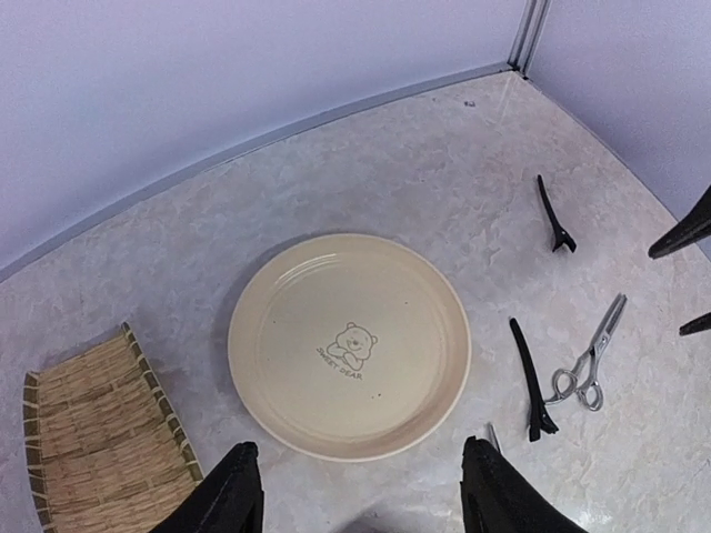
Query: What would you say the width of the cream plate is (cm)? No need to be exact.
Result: 20 centimetres
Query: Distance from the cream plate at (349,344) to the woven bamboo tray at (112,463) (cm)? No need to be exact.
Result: 24 centimetres
